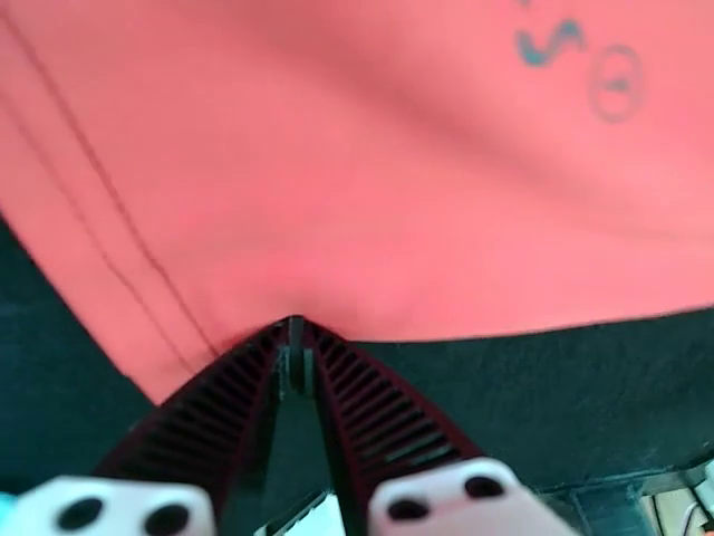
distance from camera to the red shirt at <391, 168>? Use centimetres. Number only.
10.5
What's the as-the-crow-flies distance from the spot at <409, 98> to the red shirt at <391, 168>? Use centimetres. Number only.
1.5
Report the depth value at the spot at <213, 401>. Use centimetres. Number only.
9.7
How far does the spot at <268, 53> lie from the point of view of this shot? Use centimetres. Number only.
8.6
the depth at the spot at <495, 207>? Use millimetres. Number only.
119
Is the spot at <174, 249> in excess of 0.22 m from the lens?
No.
